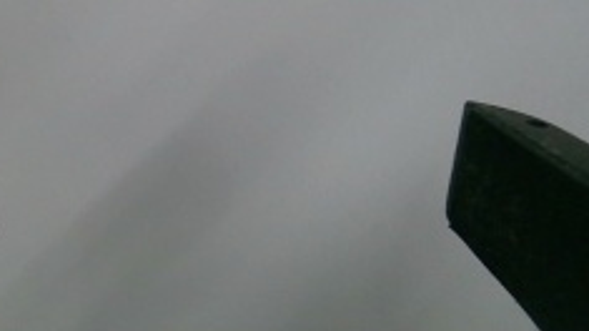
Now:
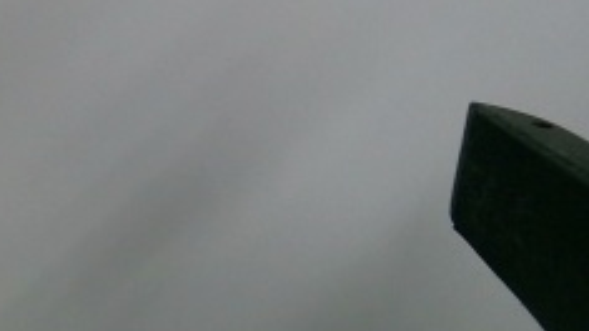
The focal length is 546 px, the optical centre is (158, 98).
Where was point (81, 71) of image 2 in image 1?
[34, 95]
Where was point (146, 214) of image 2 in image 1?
[107, 250]
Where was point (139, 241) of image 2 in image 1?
[100, 280]
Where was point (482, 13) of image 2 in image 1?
[465, 15]
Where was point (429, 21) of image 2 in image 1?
[407, 25]
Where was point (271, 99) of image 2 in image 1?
[238, 119]
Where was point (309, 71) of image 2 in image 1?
[278, 86]
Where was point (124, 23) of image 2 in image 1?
[78, 41]
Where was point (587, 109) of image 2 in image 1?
[580, 117]
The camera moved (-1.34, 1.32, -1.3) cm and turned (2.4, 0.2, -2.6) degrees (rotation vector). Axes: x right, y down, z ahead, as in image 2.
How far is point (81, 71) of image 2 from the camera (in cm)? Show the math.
Same point in image 1: (34, 95)
Lens distortion: small
Corrected for the turn = (34, 95) rotated by (-2.4, -0.2, 2.6) degrees = (32, 112)
Shift in x = 32 − 81 = -49 px
Pixels from centre = 32 − 158 = -126 px
Depth = (focal length × move right − pixels from centre × move ahead) / shift = (546 × (-1.34) − (-126) × (-1.3)) / (-49) = (-731.64 − 163.8) / (-49) = -895.44 / (-49) = 18.3 cm
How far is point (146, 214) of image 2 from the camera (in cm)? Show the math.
Same point in image 1: (107, 250)
Lens distortion: small
Corrected for the turn = (107, 250) rotated by (-2.4, -0.2, 2.6) degrees = (97, 272)
Shift in y = 272 − 214 = 58 px
Pixels from centre = 272 − 98 = 174 px
Depth = (focal length × move down − pixels from centre × move ahead) / shift = (546 × 1.32 − 174 × (-1.3)) / 58 = (720.72 − (-226.2)) / 58 = 946.92 / 58 = 16.3 cm
